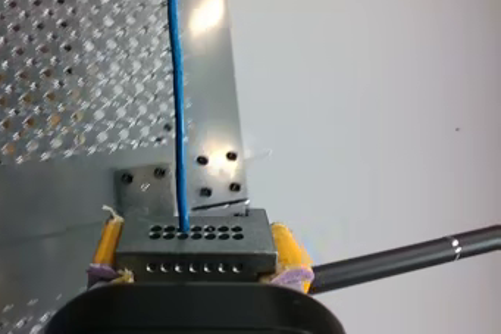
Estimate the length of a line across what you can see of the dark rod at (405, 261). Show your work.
Real span ≈ 2.7 cm
Opposite edges: (402, 247), (408, 271)
Span in pixels = √((408 - 402)² + (271 - 247)²) = 25 px
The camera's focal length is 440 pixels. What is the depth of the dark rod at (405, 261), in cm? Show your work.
Depth = focal length × real span / span in pixels = 440 × 2.7 / 25 = 47.5 cm
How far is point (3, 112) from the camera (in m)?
0.379
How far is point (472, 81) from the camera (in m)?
0.506
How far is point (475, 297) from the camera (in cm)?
51.7
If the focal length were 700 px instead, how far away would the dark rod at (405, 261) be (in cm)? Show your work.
Depth = focal length × real span / span in pixels = 700 × 2.7 / 25 = 75.6 cm
